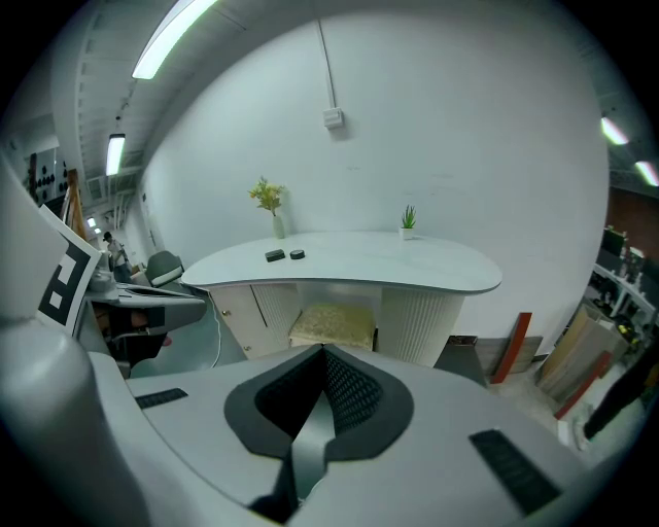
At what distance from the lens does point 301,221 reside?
848mm

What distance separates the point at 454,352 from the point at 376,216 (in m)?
0.96

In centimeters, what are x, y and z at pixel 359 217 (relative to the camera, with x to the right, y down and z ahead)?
(15.9, -23.7, 73.0)

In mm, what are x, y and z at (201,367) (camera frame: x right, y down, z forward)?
(-919, 743, 834)

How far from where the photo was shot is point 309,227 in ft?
2.81

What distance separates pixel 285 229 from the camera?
0.90 meters

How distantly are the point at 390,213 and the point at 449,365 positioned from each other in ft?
3.07

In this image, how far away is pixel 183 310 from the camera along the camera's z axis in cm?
13.6

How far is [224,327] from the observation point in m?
1.20

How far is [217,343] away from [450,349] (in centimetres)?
170.3

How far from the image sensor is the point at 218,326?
1212 mm

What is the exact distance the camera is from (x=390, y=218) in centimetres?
67.8

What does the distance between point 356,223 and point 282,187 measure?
0.45 metres

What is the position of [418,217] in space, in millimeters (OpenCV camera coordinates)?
(417, -223, 635)

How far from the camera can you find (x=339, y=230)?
79.1 centimetres

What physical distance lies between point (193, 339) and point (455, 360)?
2.01 metres

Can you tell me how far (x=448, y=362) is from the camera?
2.302 ft
